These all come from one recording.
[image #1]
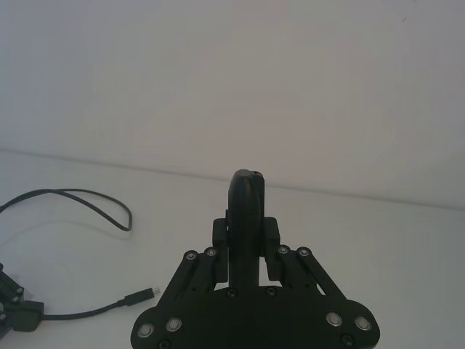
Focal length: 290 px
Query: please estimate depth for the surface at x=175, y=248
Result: about 39.1 centimeters
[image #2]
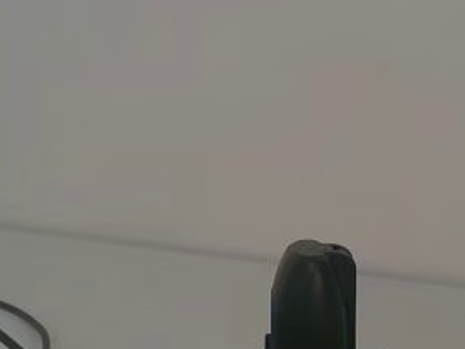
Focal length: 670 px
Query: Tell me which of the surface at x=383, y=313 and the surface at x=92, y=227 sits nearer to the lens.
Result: the surface at x=383, y=313
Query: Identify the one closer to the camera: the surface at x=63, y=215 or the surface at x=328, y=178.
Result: the surface at x=328, y=178
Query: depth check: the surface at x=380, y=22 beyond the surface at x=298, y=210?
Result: no
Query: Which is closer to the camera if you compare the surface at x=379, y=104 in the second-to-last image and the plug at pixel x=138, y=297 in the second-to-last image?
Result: the plug at pixel x=138, y=297 in the second-to-last image
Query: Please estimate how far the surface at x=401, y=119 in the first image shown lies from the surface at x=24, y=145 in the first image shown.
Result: about 80.7 centimeters
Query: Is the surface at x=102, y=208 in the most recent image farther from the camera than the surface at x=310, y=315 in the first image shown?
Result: yes
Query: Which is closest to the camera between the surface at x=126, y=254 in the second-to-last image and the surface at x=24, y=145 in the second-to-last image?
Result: the surface at x=126, y=254 in the second-to-last image
